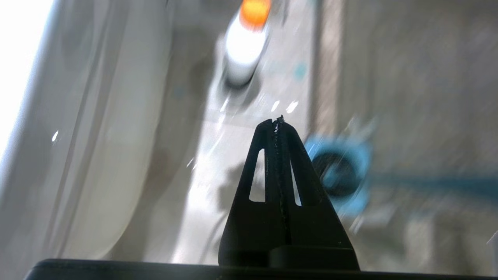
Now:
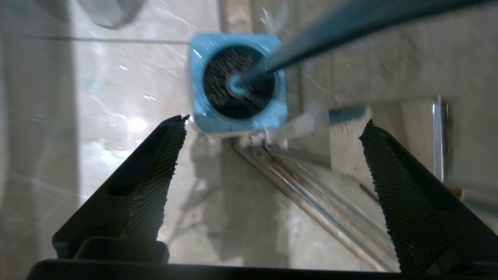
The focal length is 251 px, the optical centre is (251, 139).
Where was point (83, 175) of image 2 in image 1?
[188, 219]
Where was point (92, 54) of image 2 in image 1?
[213, 131]
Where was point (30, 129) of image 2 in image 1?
[162, 178]
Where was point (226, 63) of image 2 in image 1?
[327, 162]
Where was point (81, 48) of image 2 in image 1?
[208, 126]
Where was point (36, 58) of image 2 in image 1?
[178, 130]
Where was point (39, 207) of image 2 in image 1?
[153, 238]
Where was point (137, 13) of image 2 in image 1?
[250, 106]
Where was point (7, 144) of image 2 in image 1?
[145, 186]
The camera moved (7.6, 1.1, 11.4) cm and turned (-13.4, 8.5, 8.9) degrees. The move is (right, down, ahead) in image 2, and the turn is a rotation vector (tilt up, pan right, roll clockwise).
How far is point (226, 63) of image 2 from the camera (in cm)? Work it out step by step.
Match in image 1: (327, 162)
Lens distortion: small
Without the rotation = (327, 162) rotated by (13.4, -8.5, -8.9) degrees = (286, 94)
Disparity in x = 286 - 226 = 60 px
Pixels from centre = 286 - 251 = 35 px
Depth = (focal length * move right - pixels from centre * move ahead) / disparity = (251 * 7.6 - 35 * 11.4) / 60 = (1907.6 - 399) / 60 = 1508.6 / 60 = 25.1 cm
